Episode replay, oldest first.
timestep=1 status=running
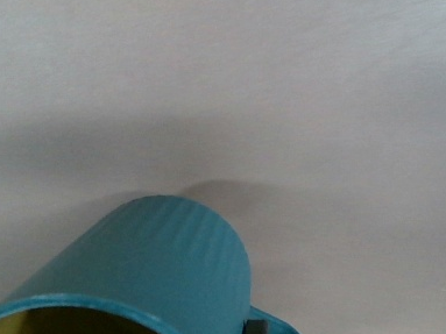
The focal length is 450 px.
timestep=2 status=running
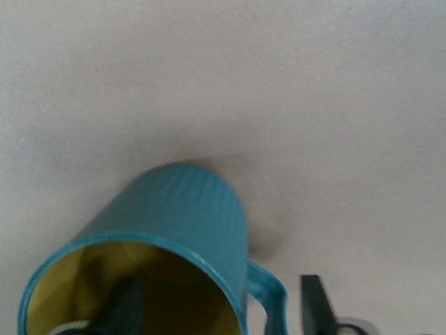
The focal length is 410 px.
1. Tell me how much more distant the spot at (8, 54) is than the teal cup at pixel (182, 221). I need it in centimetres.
6 cm
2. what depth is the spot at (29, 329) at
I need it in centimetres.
15 cm
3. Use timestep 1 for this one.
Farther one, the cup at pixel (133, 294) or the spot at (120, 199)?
the spot at (120, 199)
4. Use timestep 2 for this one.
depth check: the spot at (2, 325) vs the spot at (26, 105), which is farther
the spot at (2, 325)
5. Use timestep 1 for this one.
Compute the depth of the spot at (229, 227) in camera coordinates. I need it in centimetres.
20 cm
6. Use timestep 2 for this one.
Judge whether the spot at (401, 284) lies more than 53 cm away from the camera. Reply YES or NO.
NO
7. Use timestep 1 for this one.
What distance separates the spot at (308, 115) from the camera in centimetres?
23 cm
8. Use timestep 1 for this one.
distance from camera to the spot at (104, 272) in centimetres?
13 cm
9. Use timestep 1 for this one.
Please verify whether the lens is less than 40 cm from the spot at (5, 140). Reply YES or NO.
YES
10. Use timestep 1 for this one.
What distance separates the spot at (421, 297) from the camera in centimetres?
24 cm
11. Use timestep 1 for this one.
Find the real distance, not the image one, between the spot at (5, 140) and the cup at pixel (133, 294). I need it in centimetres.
15 cm
